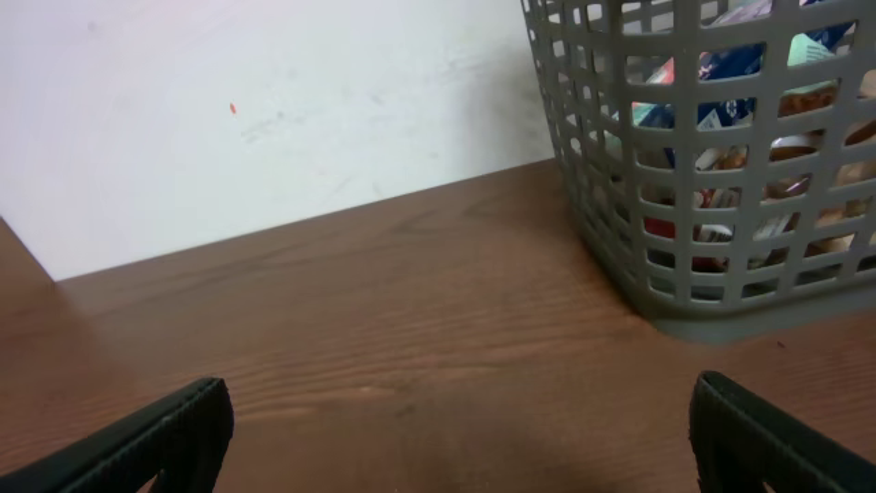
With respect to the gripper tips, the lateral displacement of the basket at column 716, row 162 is 14 centimeters right.
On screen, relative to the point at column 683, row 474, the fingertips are higher.
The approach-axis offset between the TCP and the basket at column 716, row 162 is 15 centimeters.
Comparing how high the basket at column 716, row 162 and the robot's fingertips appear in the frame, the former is higher.
